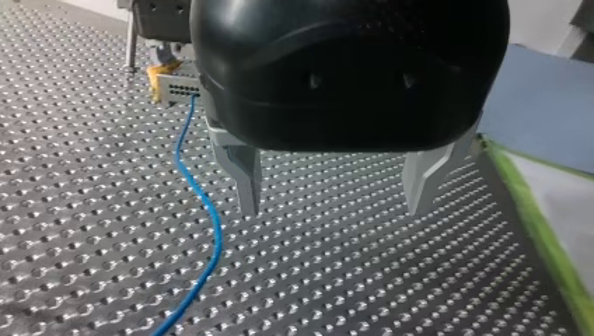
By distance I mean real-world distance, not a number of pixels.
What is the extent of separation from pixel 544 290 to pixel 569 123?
655 millimetres

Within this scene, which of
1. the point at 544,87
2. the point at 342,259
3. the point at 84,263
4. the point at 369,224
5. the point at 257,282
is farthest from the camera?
the point at 544,87

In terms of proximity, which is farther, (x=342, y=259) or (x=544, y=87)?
(x=544, y=87)

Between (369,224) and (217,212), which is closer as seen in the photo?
(217,212)

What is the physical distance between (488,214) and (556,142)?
43.8cm

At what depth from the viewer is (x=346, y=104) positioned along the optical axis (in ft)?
0.279

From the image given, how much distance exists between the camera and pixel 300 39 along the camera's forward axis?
0.075m

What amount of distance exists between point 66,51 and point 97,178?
0.860 ft

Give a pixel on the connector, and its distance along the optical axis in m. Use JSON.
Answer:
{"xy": [178, 87], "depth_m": 0.322}

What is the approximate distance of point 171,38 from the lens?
295 millimetres

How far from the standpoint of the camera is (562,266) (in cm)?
50.4

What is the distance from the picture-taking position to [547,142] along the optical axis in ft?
2.787

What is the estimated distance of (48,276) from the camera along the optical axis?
29.6 centimetres

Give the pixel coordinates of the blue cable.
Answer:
(219, 237)

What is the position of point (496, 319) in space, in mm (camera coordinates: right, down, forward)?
(181, 132, 396)

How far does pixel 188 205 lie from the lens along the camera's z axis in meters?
0.394

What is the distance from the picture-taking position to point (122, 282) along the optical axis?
31.0 cm

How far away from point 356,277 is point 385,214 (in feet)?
0.375

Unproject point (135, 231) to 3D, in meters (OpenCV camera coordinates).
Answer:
(-0.135, 0.045, 0.350)
